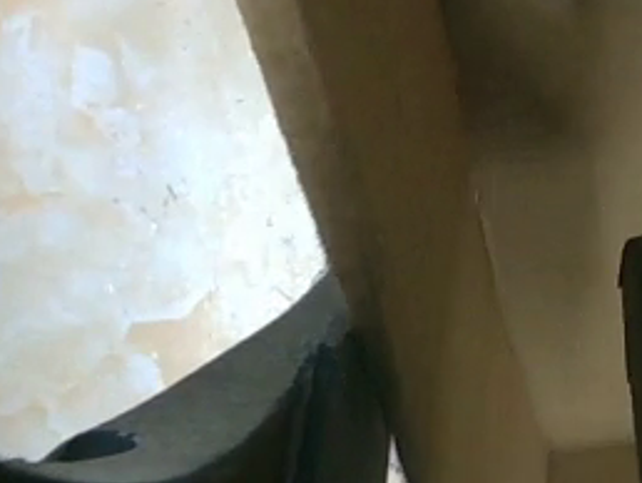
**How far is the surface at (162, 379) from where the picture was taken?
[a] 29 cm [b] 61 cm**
a

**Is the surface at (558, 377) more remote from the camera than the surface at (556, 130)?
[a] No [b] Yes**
b

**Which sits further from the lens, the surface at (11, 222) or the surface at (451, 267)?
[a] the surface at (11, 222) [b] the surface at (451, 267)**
a

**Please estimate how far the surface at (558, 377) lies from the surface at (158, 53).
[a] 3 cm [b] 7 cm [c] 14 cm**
c

